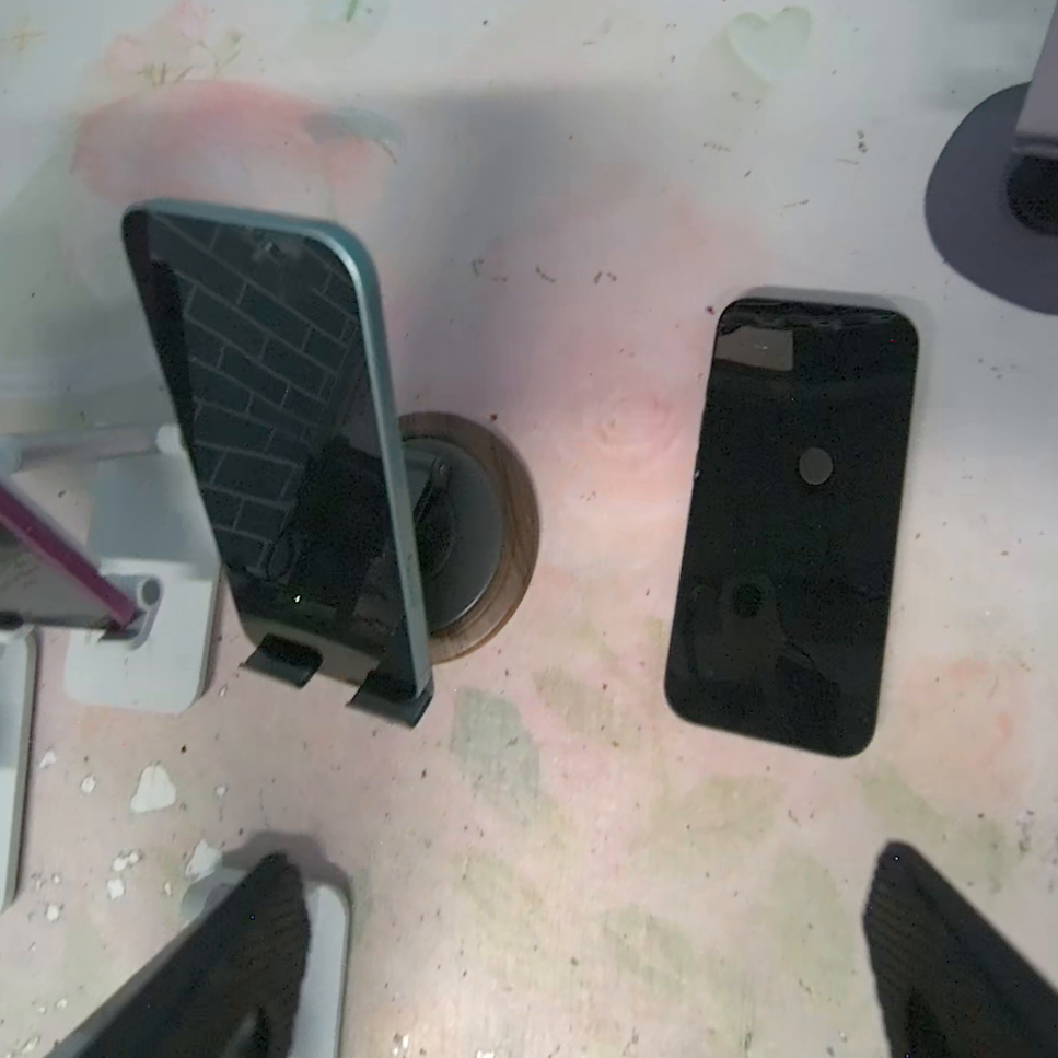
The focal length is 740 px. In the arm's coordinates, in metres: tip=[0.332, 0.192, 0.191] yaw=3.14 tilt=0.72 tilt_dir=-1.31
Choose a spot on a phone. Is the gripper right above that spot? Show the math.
Phone: at (809, 399)
Spot straight below the gripper: (682, 730)
Offset right in the image ≈ 0.050 m
Offset up in the image ≈ 0.109 m
Image right, in the arm's axes = (cos(yaw), sin(yaw)) = (cos(3.14), sin(3.14)) = (-1.000, 0.002)
Image up, in the arm's axes = (-sin(yaw), cos(yaw)) = (-0.002, -1.000)
Move = offset right × image right + offset up × image up = 0.050 × (-1.000, 0.002) + 0.109 × (-0.002, -1.000) = (-0.050, -0.109) m
Target = tip + move = (0.332, 0.192) + (-0.050, -0.109) = (0.282, 0.083) m
Length of the move = √((-0.050)² + (-0.109)²) = 0.120 m
Lined up (within 0.02 m)? 0.120 ≥ 0.02, so no
